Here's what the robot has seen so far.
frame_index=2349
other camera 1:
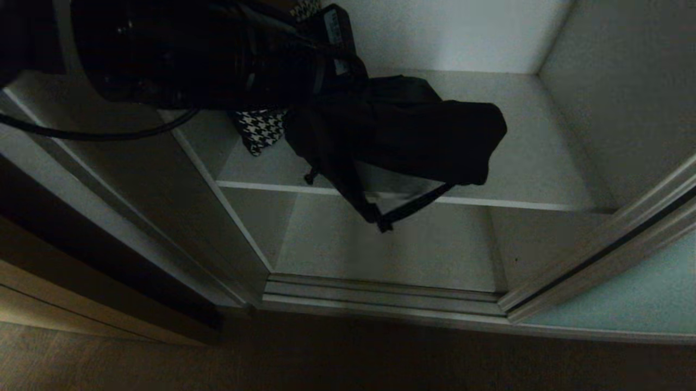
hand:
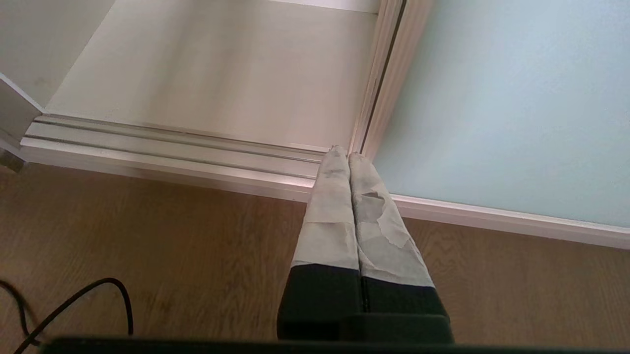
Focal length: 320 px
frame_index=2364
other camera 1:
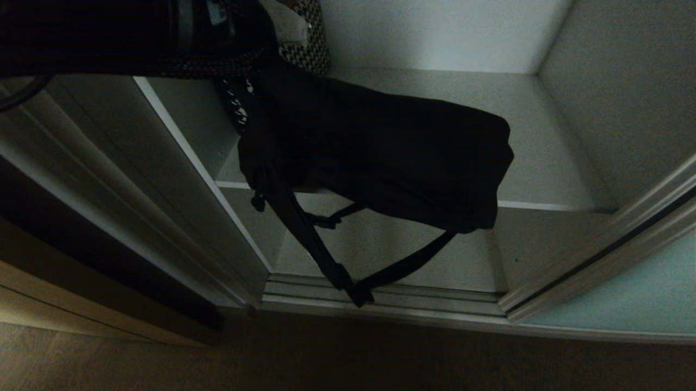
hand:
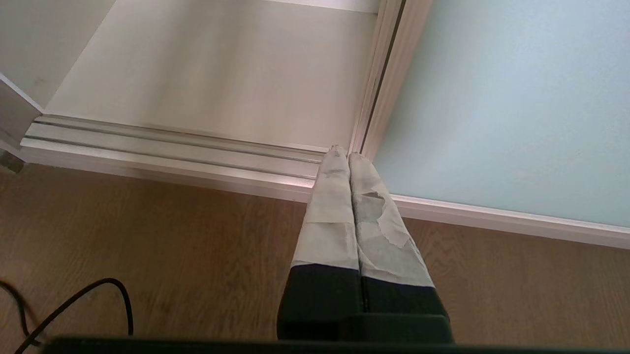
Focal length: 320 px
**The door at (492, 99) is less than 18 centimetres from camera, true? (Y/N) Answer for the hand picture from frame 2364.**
N.

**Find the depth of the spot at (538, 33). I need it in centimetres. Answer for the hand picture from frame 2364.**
It's 30.0 centimetres away.

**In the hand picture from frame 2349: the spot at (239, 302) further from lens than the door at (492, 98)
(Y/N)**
Y.

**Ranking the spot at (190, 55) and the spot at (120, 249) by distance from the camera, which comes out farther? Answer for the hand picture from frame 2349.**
I'd go with the spot at (190, 55).

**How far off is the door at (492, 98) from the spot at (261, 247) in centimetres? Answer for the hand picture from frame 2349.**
I'd say 49.3 centimetres.

